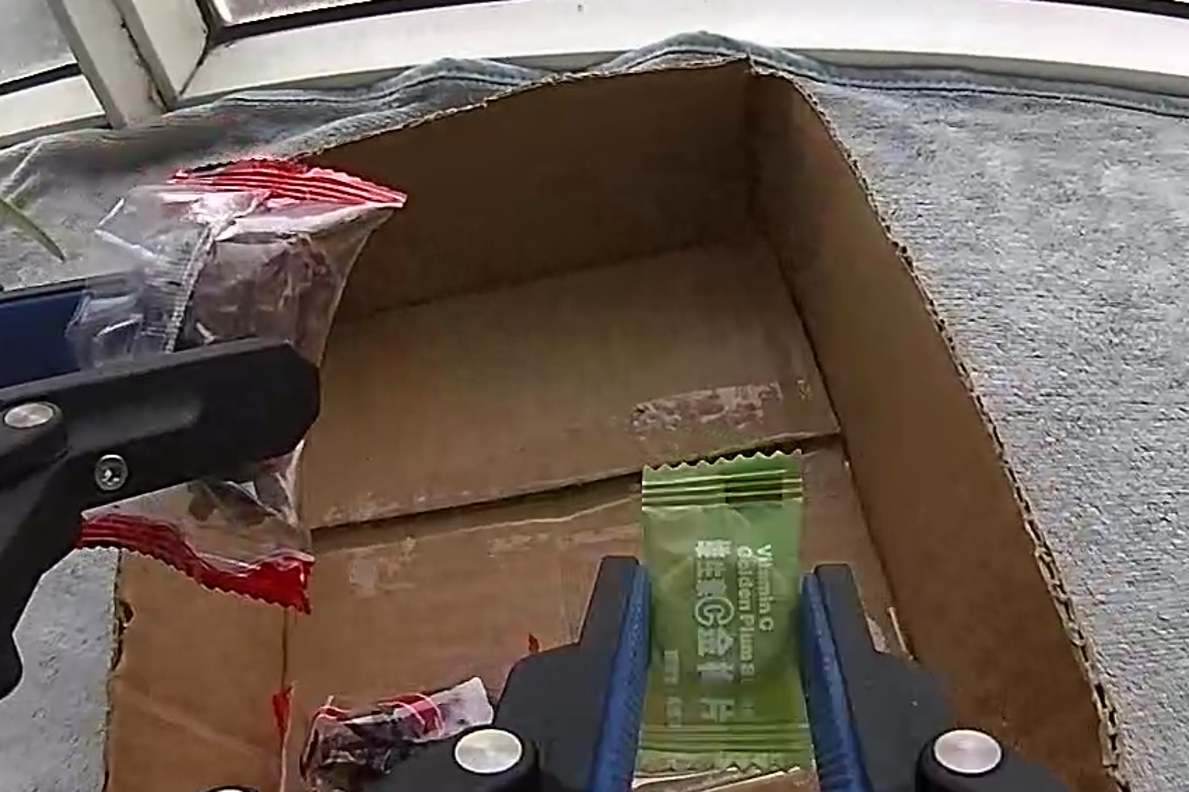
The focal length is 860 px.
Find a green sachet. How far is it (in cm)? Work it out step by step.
Location: (721, 606)
Edge pixels: (719, 457), (726, 768)
Span in pixels = √((726 - 719)² + (768 - 457)²) = 311 px
Physical span ≈ 4.6 cm
Depth = focal length · physical span / span in pixels = 860 · 4.6 / 311 = 12.7 cm
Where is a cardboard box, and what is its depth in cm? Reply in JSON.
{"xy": [935, 354], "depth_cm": 16.6}
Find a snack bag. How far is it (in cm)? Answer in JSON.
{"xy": [249, 270], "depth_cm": 12.2}
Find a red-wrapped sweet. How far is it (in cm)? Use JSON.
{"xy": [396, 725], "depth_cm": 15.1}
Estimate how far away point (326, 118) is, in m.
0.33
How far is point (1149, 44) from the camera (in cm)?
30.9
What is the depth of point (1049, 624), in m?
0.13
